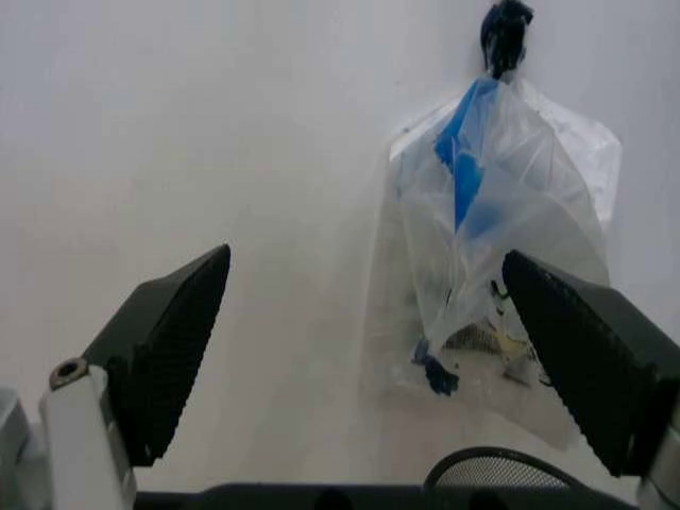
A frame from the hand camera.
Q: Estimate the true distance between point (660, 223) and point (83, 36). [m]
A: Around 0.812 meters.
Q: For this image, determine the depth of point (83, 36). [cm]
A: Roughly 40.1 centimeters from the viewpoint.
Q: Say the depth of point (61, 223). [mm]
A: The camera is 447 millimeters from point (61, 223).
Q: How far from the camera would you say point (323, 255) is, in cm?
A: The camera is 48.5 centimeters from point (323, 255).
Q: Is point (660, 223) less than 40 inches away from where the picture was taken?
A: Yes.
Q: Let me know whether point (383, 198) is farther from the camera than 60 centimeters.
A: No.
